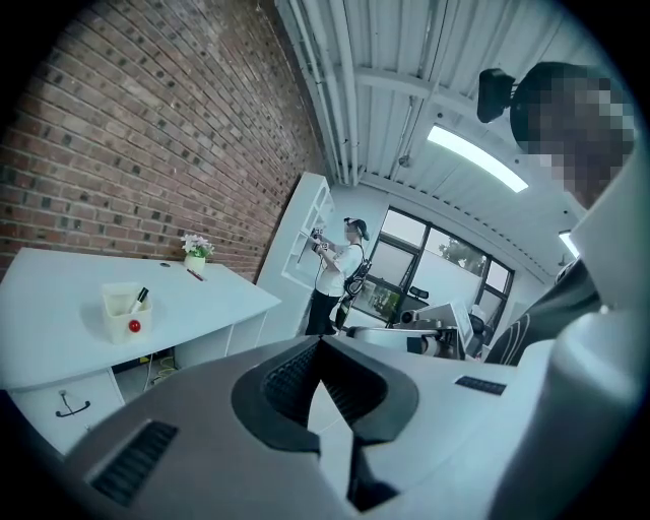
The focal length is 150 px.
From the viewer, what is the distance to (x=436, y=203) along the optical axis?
232.7cm

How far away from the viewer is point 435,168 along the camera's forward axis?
170.8 centimetres

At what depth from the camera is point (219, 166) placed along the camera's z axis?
74.6 cm

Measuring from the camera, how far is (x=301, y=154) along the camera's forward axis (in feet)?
4.73

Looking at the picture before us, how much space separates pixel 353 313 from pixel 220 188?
2747 millimetres

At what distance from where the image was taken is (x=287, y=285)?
151.7 cm

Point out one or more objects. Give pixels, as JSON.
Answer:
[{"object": "holder", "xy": [123, 314]}]

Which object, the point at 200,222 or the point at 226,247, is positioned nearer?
the point at 200,222

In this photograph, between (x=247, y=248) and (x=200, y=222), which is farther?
(x=247, y=248)

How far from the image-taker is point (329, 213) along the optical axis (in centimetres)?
225.4

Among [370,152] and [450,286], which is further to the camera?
[450,286]

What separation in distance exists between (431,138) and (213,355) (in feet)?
7.57

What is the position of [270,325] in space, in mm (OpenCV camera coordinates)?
(-566, 712, 1535)

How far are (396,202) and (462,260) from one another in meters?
1.85

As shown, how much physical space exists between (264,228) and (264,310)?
961 millimetres

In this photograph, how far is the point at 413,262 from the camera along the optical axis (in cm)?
267.7

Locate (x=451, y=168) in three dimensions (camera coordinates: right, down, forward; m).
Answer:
(1.752, -1.256, 1.535)

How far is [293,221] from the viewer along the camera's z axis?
154.8cm
